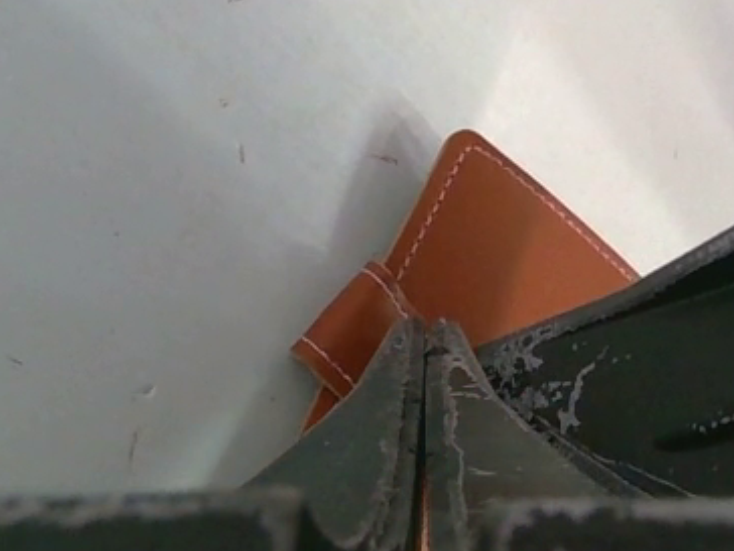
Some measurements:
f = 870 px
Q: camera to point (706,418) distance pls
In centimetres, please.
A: Roughly 11.1 cm from the viewpoint.
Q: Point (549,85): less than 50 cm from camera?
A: Yes
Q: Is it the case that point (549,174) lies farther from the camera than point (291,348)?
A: Yes
